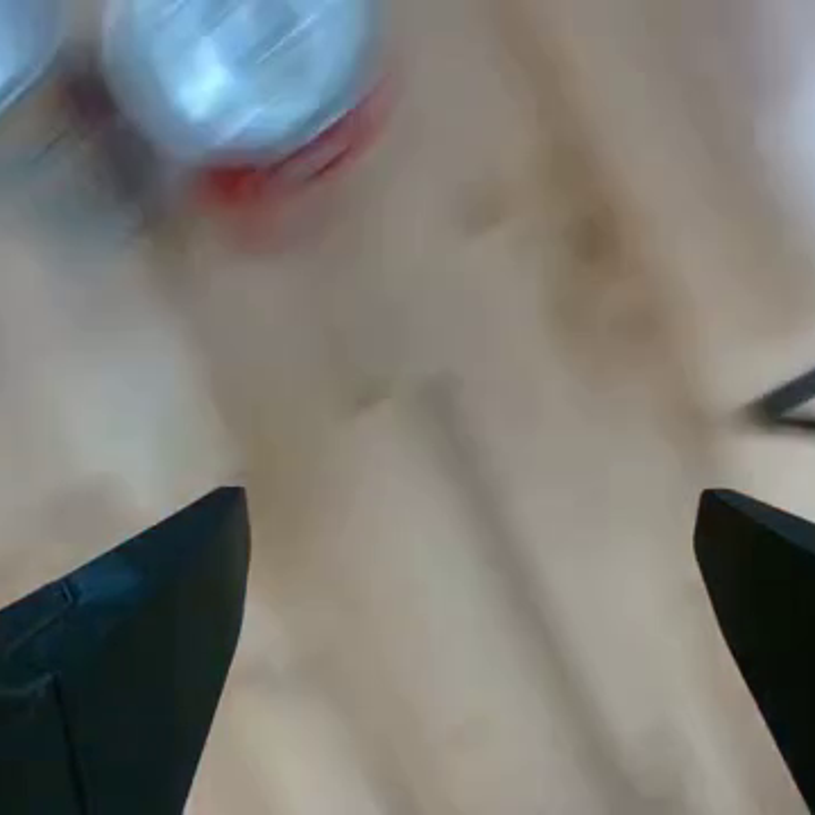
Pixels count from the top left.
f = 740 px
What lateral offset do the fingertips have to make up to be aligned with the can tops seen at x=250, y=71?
0.048 m left, roughly.
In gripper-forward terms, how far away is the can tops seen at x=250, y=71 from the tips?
Roughly 0.075 m.
